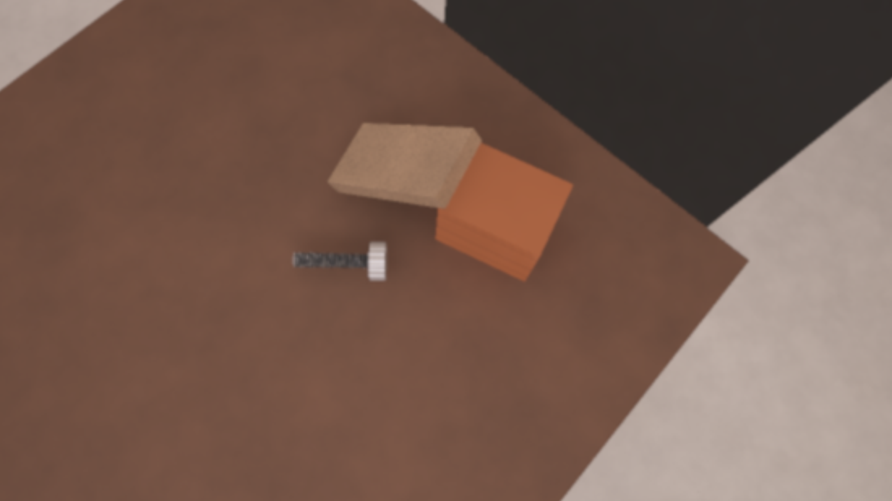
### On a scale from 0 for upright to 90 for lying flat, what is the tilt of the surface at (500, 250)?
0 degrees

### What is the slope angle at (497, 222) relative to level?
0 degrees

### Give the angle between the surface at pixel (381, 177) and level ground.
35 degrees

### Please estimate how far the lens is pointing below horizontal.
71 degrees

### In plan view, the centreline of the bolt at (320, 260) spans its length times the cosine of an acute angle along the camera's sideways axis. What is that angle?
0 degrees

